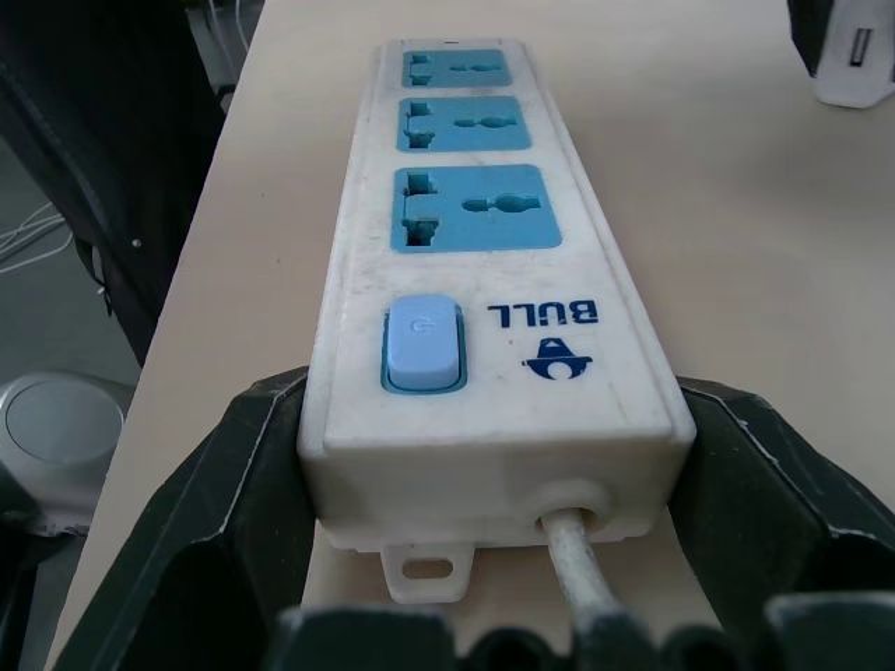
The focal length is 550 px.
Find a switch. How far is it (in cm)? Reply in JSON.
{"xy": [421, 344], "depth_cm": 8.1}
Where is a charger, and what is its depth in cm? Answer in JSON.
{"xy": [853, 63], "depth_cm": 19.1}
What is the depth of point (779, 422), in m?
0.07
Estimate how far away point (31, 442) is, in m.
0.28
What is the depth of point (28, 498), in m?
0.28
